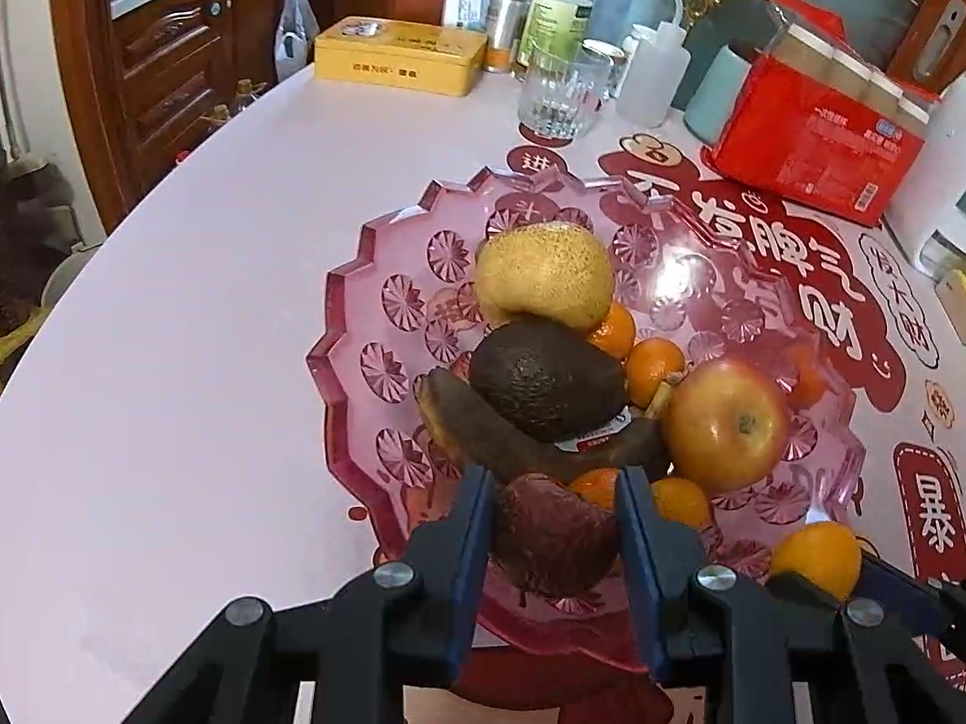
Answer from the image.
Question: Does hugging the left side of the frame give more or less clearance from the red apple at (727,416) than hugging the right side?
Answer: more

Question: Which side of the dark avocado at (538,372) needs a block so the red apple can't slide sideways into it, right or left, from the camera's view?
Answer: right

